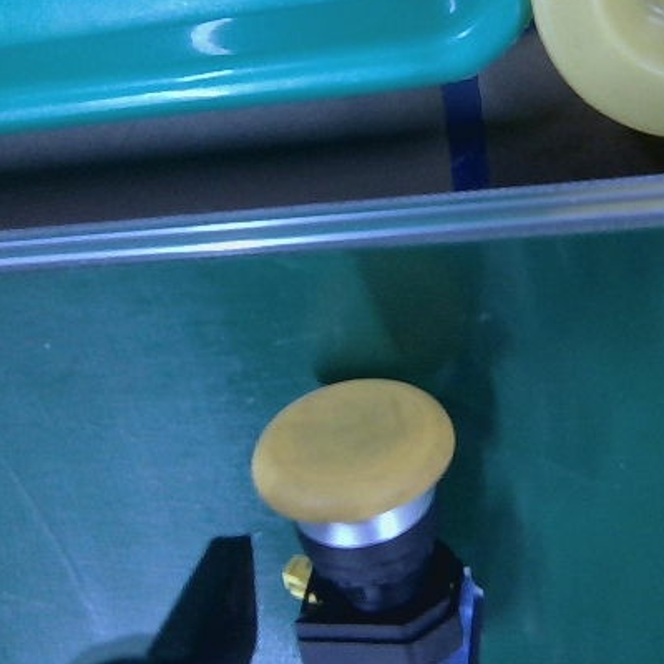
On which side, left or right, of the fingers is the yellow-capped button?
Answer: Left.
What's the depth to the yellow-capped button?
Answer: 145 millimeters.
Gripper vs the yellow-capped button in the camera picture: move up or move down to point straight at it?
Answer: Up.
